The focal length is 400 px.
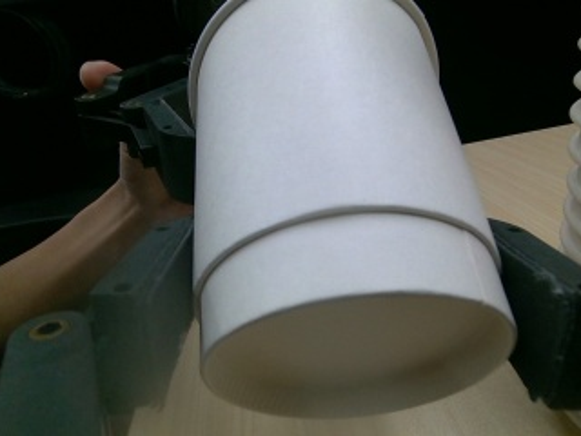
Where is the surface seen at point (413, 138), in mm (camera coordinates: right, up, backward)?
(22, 14, -69)

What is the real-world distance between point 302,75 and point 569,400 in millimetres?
75

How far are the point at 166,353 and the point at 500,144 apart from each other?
21.00 inches

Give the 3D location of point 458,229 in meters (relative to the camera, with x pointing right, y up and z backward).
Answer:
(0.027, -0.002, -0.064)

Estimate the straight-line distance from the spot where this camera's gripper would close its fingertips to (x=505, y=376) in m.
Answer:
0.141

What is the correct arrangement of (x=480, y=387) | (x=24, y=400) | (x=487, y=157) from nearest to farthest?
(x=24, y=400)
(x=480, y=387)
(x=487, y=157)

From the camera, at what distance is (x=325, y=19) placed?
0.081 m

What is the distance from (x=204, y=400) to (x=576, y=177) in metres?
0.199

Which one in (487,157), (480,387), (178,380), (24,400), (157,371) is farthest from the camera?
(487,157)

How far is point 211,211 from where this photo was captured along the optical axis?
0.236 ft

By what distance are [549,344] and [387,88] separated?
0.053m

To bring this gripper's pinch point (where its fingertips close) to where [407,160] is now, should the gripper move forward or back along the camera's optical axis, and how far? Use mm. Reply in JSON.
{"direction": "back", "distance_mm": 46}

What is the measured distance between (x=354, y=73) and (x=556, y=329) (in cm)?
5.7

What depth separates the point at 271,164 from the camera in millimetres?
67

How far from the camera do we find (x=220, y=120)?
7.9 centimetres

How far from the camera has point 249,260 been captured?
0.061m

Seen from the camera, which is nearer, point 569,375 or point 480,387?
point 569,375

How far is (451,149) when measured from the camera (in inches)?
2.92

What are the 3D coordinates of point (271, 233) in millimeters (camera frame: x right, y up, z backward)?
(-3, -2, -62)

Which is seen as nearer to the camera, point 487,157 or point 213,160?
point 213,160

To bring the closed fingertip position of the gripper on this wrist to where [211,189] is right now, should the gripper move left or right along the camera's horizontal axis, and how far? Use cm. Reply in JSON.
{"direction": "left", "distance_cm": 2.6}

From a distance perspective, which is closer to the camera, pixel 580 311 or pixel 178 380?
pixel 580 311

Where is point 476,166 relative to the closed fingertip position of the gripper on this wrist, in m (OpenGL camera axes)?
(0.204, 0.066, -0.337)

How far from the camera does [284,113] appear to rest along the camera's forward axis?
71 millimetres

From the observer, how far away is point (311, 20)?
0.080 m

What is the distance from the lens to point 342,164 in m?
0.064
